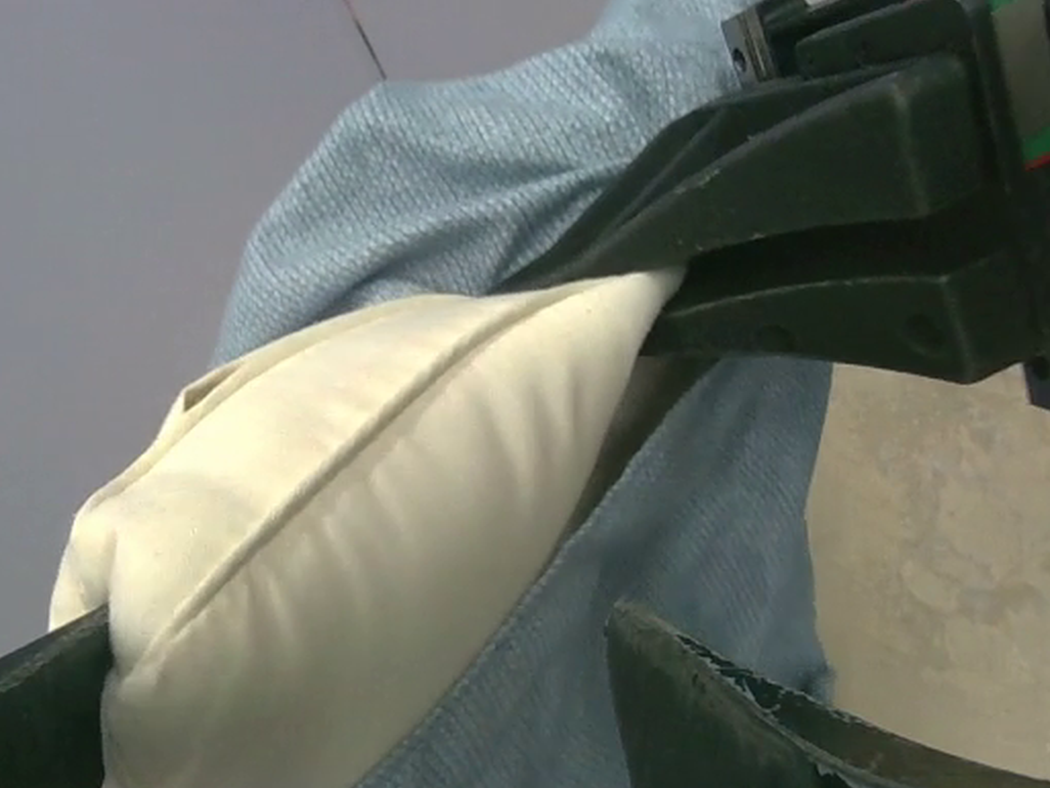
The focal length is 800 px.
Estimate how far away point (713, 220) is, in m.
0.16
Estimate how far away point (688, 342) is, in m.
0.18
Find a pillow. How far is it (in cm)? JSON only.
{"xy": [346, 502], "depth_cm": 14.1}
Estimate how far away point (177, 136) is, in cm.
66.5
